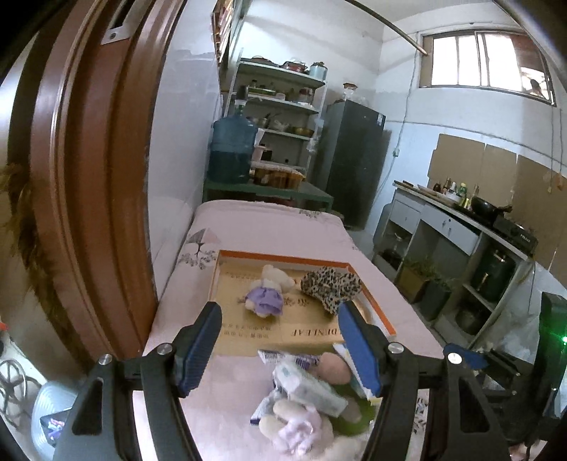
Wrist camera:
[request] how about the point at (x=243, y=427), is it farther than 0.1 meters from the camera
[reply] Yes.
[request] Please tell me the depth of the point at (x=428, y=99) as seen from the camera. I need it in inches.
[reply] Depth: 59.6 inches.
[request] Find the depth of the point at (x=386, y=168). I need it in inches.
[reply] Depth: 90.6 inches.
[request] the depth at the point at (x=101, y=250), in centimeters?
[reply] Looks like 17.3 centimeters.
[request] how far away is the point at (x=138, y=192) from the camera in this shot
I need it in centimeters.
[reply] Somewhere near 21.1 centimeters.
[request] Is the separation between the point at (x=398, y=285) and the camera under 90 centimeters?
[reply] No.
